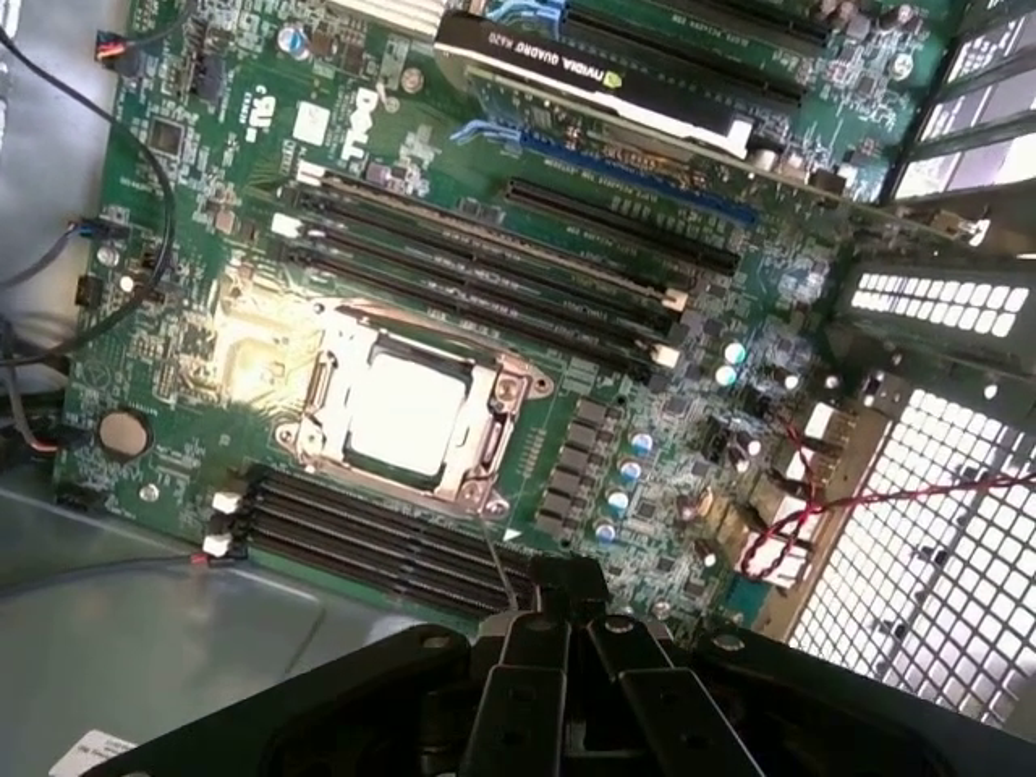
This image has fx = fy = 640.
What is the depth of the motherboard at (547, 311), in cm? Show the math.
Actual span ≈ 29.7 cm
Endpoints: (79, 301), (826, 318)
Span in pixels = √((826 − 79)² + (318 − 301)²) = 747 px
Depth = focal length × actual span ÷ span in pixels = 640 × 29.7 ÷ 747 = 25.4 cm
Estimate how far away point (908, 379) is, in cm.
21.6
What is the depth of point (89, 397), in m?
0.271
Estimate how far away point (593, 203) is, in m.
0.239
